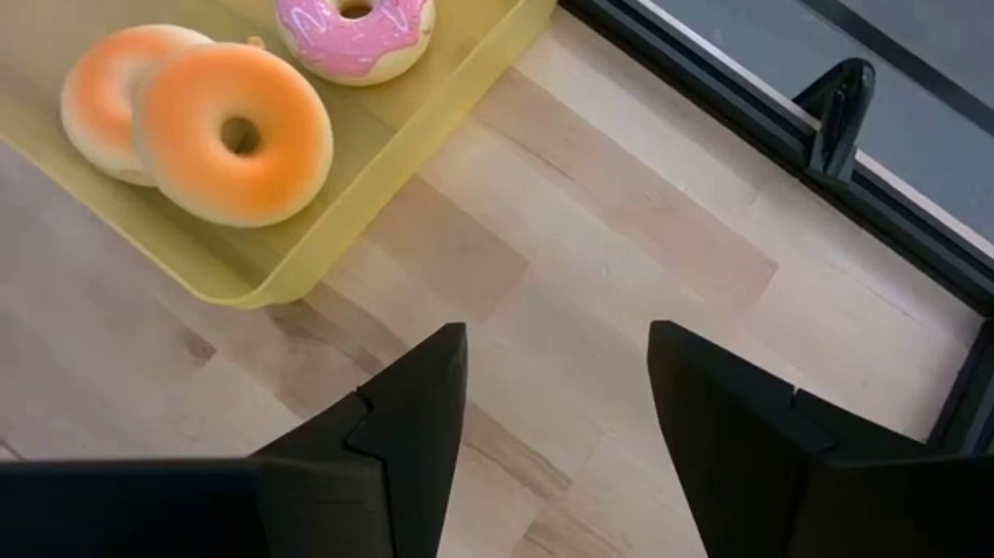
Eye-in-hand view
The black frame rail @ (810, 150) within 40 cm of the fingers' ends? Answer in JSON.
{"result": true}
